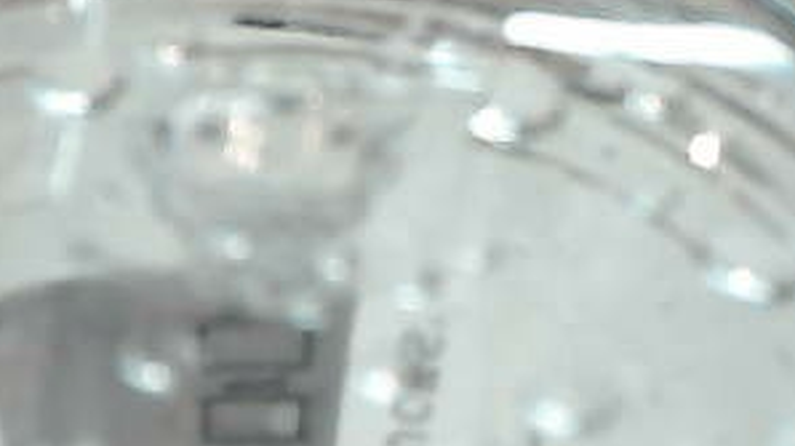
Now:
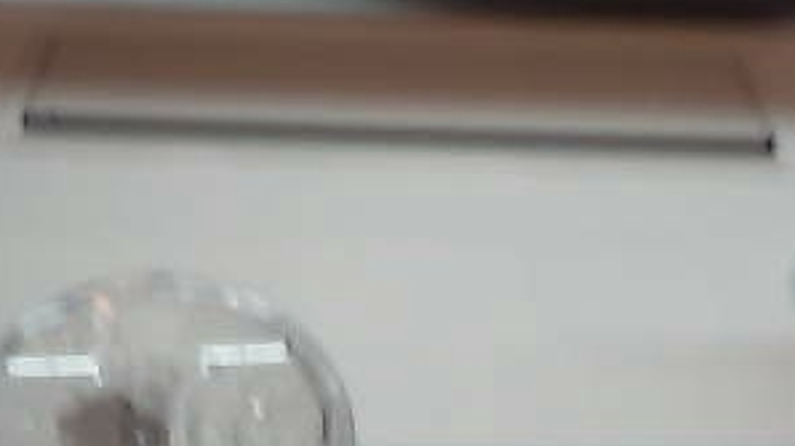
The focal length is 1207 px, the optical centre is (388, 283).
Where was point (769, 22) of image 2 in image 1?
out of view
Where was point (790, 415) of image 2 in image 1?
out of view
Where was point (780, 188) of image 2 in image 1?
out of view
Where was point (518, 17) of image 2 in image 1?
out of view
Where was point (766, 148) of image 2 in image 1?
out of view
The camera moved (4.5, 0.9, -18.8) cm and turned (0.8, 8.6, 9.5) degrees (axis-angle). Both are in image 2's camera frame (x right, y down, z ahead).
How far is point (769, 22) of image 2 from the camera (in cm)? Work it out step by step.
Same point in image 1: out of view, so can't triangulate
Depth ≈ 71.7 cm
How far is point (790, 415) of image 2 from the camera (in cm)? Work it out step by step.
Same point in image 1: out of view, so can't triangulate
Depth ≈ 45.9 cm
